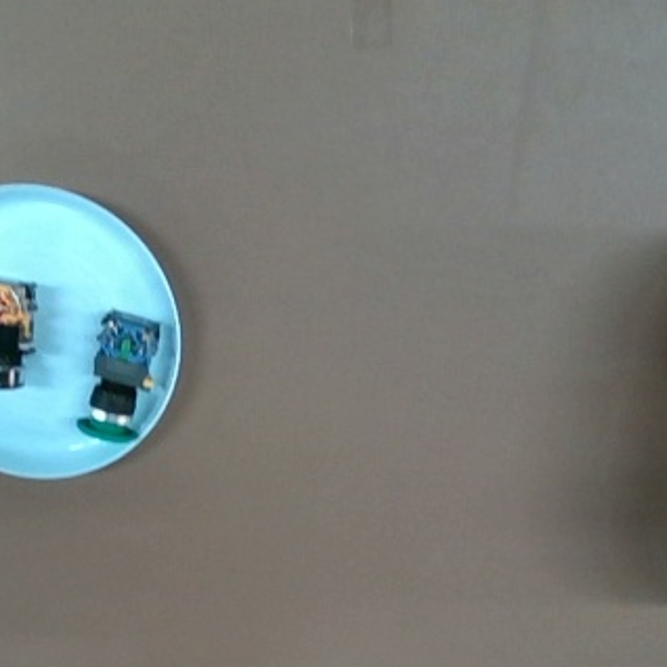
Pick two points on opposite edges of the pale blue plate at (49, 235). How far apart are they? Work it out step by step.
Real size ≈ 18.4 cm
Edges: (33, 185), (33, 477)
Size in the image = 477 − 185 = 292 px
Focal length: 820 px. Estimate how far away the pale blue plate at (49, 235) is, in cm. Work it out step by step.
Depth = focal length × real size ÷ size in the image = 820 × 18.4 ÷ 292 = 51.7 cm
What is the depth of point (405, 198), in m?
0.490
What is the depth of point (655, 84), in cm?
46.6
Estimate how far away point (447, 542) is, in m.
0.560
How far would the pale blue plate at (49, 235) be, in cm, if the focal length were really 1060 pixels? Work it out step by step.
Depth = focal length × real size ÷ size in the image = 1060 × 18.4 ÷ 292 = 66.8 cm
